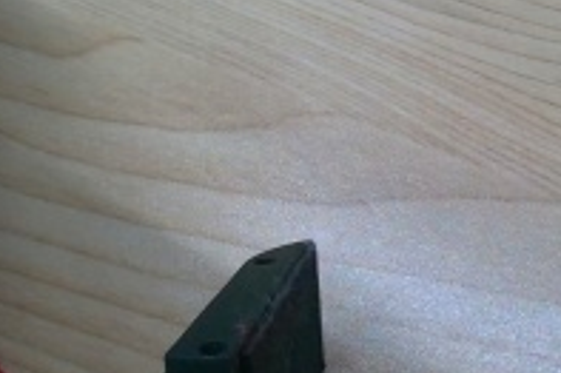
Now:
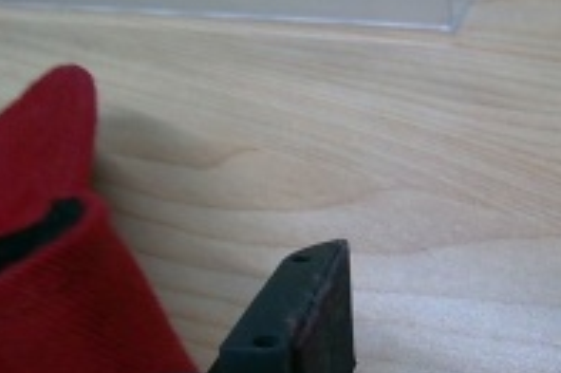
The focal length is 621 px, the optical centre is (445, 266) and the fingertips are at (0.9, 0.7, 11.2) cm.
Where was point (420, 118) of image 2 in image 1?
[368, 23]
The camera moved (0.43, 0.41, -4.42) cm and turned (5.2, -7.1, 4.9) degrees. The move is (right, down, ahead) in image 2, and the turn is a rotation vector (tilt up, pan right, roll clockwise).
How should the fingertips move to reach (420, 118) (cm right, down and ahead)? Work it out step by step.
Match in image 1: (368, 23)
Lens distortion: small
Without the rotation = (368, 23) rotated by (-5.2, 7.1, -4.9) degrees = (429, 92)
Disparity in y = 92 − 118 = -26 px
Pixels from centre = 92 − 266 = -174 px
Depth = (focal length × move down − pixels from centre × move ahead) ÷ disparity = (621 × 0.41 − (-174) × (-4.42)) ÷ (-26) = (254.61 − 769.08) ÷ (-26) = -514.47 ÷ (-26) = 19.8 cm
Right of the camera = (x − centre x) × depth ÷ focal length = (420 − 445) × 19.8 ÷ 621 = -0.8 cm
Down from the camera = (y − centre y) × depth ÷ focal length = (118 − 266) × 19.8 ÷ 621 = -4.7 cm
From the fingertips = (right, down, depth) − fingertips = (-0.8, -4.7, 19.8) − (0.9, 0.7, 11.2) = (-1.7, -5.4, 8.6) cm
Between the fingers? no
